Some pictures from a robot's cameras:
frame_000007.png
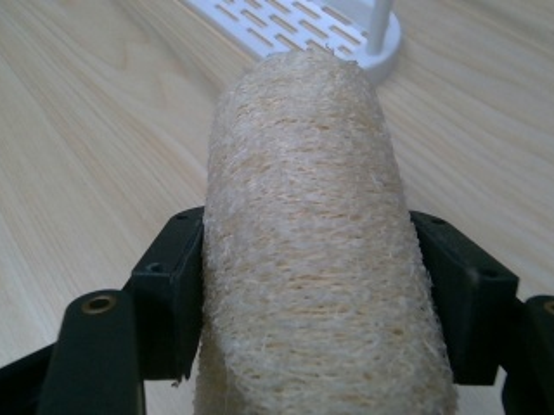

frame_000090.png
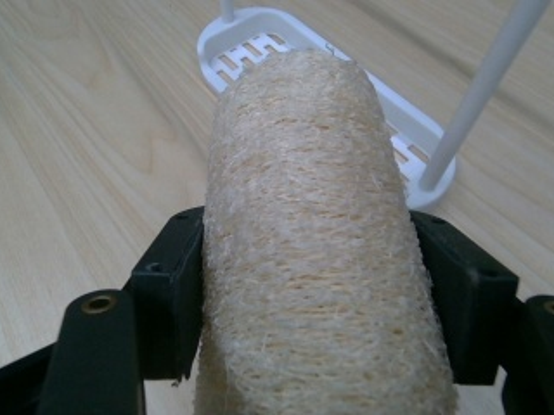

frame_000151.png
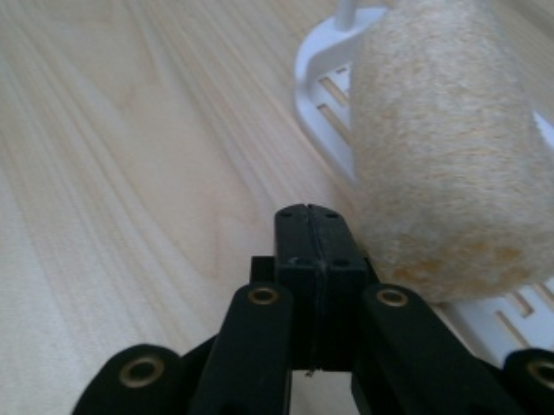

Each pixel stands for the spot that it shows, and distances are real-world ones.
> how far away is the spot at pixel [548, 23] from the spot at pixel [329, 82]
109 mm
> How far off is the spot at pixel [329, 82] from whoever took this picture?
156 mm
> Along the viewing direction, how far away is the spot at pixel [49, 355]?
113 mm
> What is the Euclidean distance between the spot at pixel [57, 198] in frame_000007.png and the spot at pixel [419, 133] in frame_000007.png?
170 mm
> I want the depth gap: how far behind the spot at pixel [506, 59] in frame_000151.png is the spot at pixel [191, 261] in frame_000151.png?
26 mm
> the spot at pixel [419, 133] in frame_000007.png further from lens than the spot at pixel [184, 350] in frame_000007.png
yes
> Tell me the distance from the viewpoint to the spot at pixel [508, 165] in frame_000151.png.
86 mm
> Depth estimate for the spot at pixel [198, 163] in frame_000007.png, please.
174 mm
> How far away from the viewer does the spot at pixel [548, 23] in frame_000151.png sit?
174 mm
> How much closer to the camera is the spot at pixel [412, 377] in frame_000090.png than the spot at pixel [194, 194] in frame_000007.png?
106 mm
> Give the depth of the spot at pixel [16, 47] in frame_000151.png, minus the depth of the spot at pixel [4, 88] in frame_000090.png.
-61 mm
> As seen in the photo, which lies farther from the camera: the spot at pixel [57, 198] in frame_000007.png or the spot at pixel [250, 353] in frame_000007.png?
the spot at pixel [57, 198] in frame_000007.png
